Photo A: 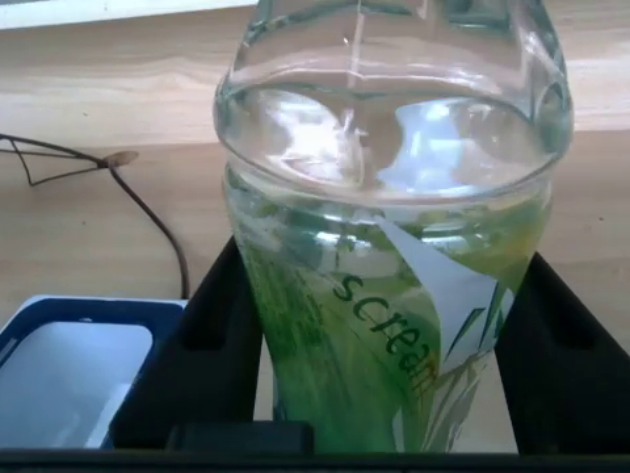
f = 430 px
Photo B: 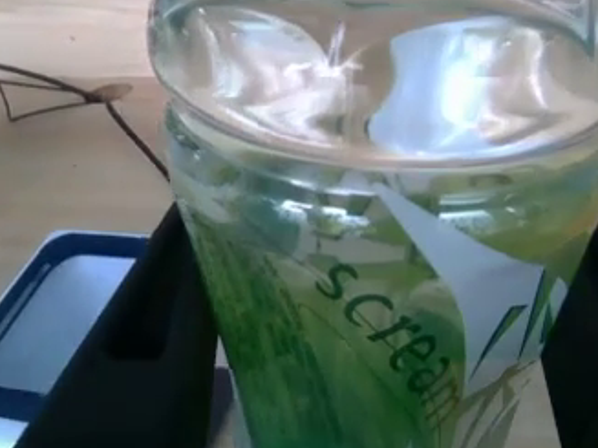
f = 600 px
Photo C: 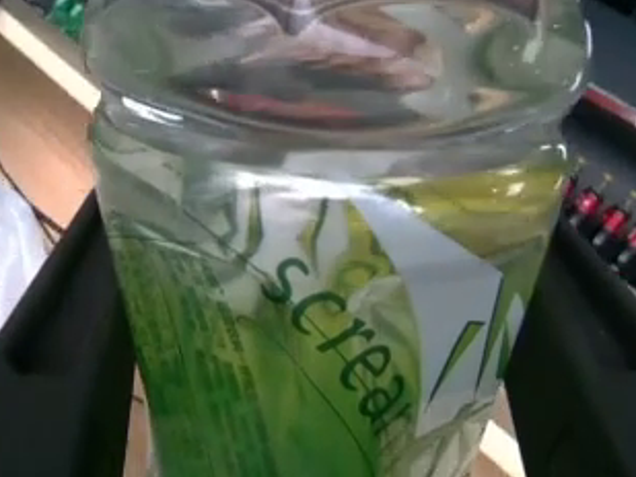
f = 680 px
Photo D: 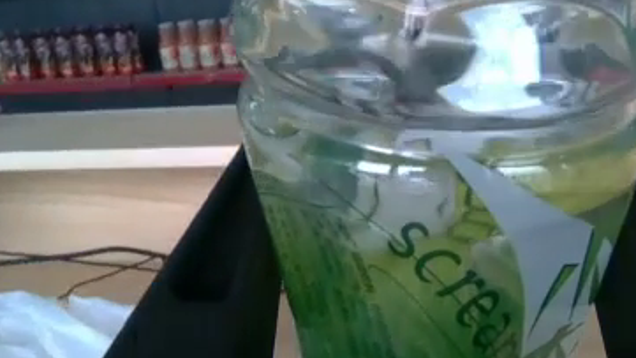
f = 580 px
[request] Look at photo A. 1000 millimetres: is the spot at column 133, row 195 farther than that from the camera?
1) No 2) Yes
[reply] 1) No
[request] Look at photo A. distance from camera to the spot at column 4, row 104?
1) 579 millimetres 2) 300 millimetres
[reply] 1) 579 millimetres
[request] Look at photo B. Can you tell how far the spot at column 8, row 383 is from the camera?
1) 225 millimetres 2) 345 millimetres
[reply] 1) 225 millimetres
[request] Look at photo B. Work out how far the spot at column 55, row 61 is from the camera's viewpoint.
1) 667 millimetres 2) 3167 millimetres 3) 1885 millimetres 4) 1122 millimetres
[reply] 1) 667 millimetres
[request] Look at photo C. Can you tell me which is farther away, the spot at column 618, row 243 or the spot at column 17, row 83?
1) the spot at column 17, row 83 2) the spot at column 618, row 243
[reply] 2) the spot at column 618, row 243
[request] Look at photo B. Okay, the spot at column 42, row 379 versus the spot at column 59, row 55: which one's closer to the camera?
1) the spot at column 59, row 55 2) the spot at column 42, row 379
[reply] 2) the spot at column 42, row 379
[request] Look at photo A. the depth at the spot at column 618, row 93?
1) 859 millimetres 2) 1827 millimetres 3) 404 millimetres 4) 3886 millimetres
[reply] 3) 404 millimetres
